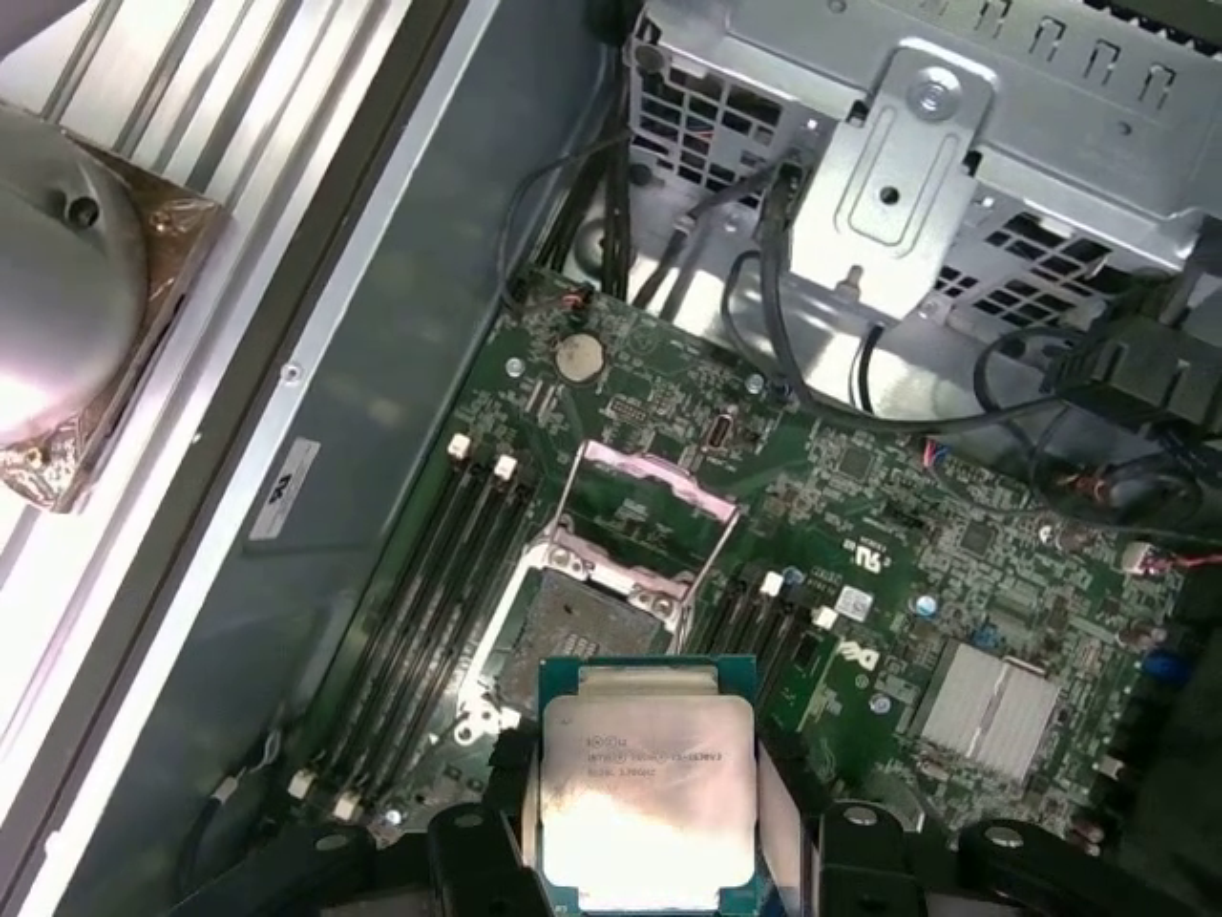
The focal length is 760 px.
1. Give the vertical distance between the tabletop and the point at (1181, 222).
About 9.2 centimeters.
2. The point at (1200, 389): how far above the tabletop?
About 8.6 centimeters.
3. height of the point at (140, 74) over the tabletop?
About 0.0 centimeters.
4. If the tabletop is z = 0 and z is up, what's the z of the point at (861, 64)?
About 9.6 centimeters.
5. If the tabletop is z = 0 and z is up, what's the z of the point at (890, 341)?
About 0.0 centimeters.
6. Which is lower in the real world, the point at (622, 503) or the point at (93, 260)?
The point at (622, 503).
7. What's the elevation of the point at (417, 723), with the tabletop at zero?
About 2.3 centimeters.
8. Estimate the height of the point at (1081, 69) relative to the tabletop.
About 9.5 centimeters.
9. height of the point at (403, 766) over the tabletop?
About 2.1 centimeters.
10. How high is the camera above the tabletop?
About 33.3 centimeters.
